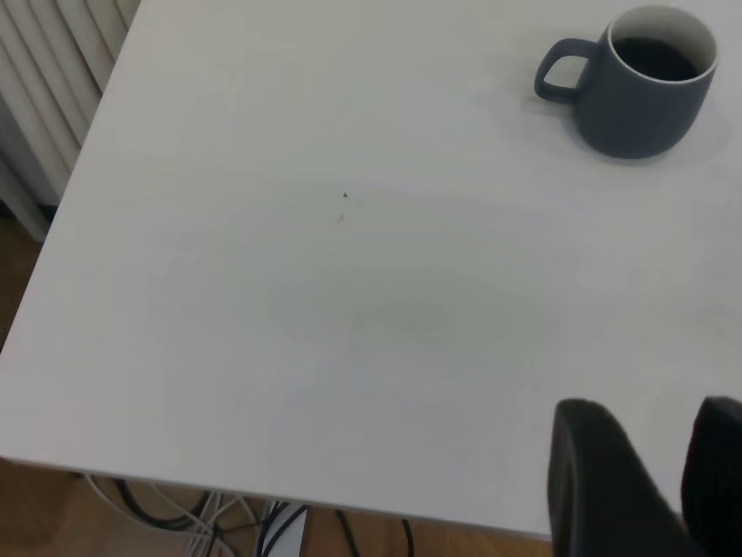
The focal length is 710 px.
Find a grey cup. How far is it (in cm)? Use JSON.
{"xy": [644, 82], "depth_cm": 50.5}
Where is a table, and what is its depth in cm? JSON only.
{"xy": [291, 348], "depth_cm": 50.7}
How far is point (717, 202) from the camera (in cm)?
55.9
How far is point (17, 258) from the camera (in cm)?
167.4
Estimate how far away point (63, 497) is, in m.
1.467
